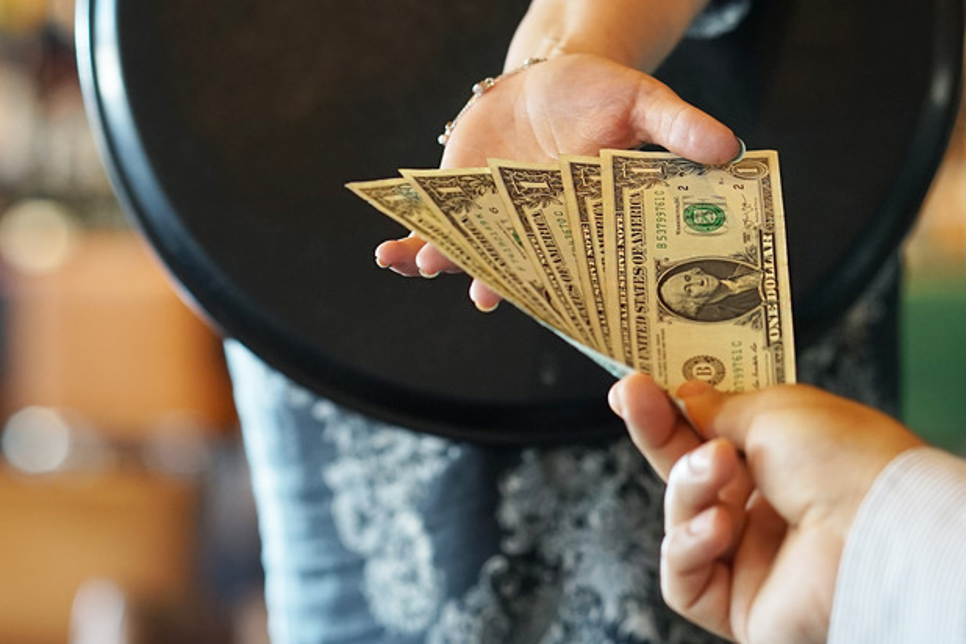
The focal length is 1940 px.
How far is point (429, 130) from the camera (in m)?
0.831
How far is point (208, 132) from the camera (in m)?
0.852
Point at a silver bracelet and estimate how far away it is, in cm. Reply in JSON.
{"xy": [480, 93], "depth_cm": 80.1}
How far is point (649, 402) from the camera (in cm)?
71.0
